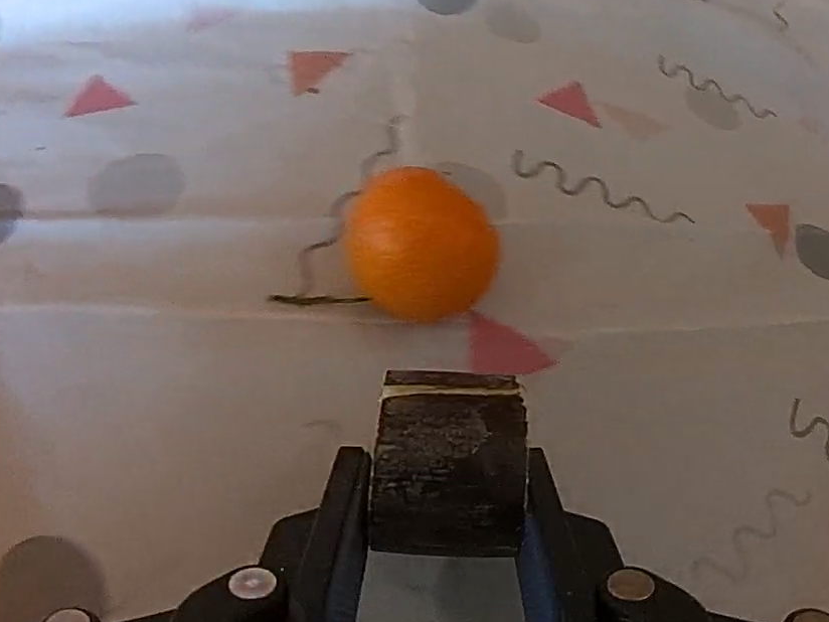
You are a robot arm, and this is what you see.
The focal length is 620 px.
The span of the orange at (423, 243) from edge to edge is 4 centimeters.
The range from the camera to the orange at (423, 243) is 14 centimeters.
